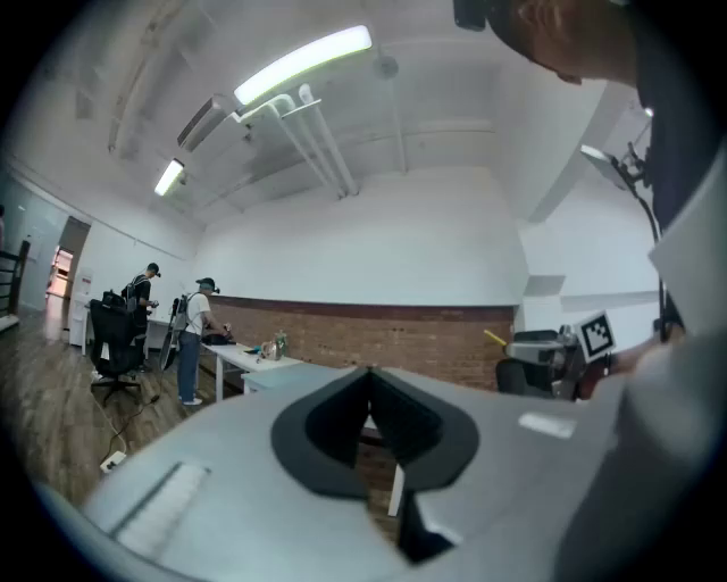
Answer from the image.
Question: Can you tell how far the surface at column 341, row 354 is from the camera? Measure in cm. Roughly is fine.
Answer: 157 cm.

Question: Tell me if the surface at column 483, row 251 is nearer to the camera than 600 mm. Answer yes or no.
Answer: No.

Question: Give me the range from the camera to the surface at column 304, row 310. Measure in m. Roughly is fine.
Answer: 1.76 m.

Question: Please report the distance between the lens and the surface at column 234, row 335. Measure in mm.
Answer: 1872 mm.

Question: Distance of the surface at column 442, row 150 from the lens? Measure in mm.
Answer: 1510 mm.

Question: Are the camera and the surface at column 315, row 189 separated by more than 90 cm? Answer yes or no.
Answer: Yes.

